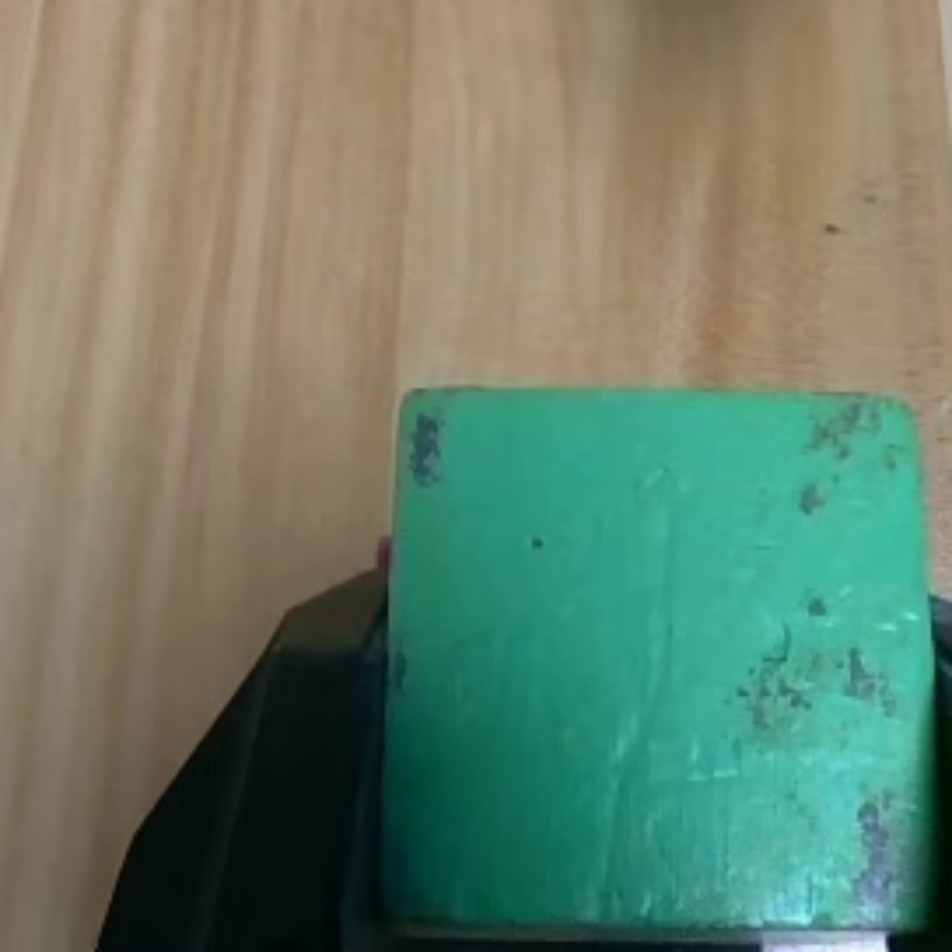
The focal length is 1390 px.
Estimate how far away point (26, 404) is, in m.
0.19
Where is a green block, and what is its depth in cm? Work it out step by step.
Position in the image: (659, 729)
Opposite edges: (390, 661), (932, 661)
Size in the image = 932 − 390 = 542 px
Real size ≈ 3.9 cm
Depth = focal length × real size / size in the image = 1390 × 3.9 / 542 = 10.0 cm
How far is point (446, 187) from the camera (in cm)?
19.9
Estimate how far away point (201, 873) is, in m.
0.08
